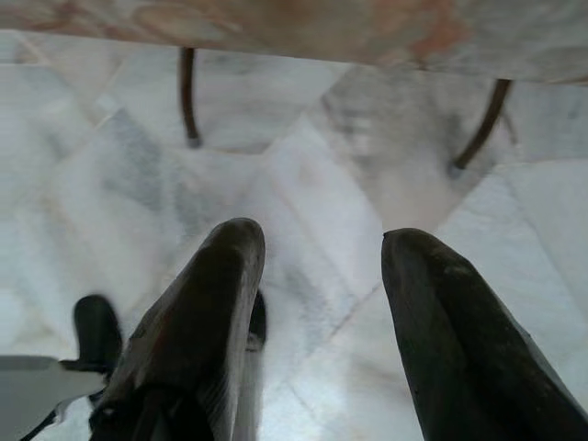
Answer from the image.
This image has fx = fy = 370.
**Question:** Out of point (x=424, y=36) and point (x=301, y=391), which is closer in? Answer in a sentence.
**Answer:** Pretty sure it's point (x=424, y=36).

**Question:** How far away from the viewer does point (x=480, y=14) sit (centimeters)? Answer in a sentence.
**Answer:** I'd estimate 32.2 centimetres.

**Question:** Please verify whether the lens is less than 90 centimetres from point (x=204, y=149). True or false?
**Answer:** true

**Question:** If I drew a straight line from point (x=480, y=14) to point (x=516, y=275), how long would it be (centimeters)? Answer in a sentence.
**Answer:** They're about 47.7 centimetres apart.

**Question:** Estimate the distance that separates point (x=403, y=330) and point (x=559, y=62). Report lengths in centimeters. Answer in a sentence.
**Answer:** I'd say 43.0 centimetres.

